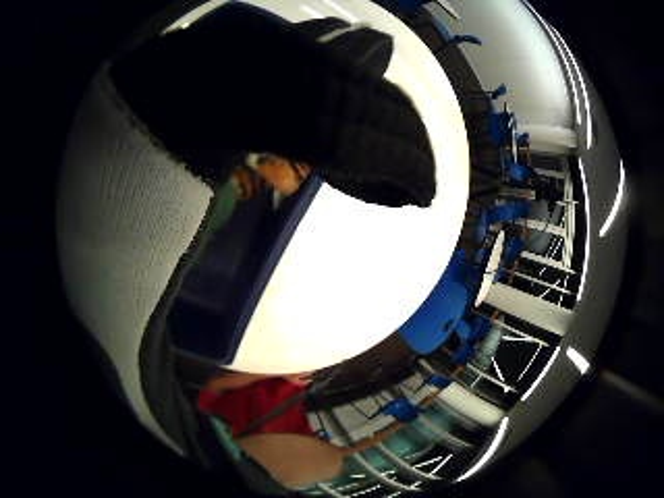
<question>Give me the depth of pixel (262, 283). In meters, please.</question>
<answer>approximately 0.120 meters</answer>
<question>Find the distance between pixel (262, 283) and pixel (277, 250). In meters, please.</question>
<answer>approximately 0.033 meters</answer>
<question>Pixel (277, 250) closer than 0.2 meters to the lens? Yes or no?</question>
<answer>yes</answer>
